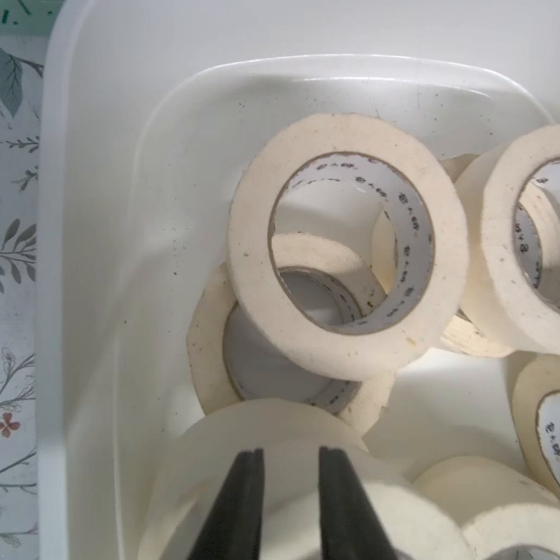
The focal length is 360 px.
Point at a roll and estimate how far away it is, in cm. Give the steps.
Location: (342, 149)
Edges: (344, 379), (350, 114)
Apparent size = sqrt((350 - 344)^2 + (379 - 114)^2) = 265 px
True size ≈ 11.4 cm
Distance from the camera = focal length * true size / apparent size = 360 * 11.4 / 265 = 15.5 cm
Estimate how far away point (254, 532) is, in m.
0.07
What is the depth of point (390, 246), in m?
0.22
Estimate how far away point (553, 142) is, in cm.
19.1
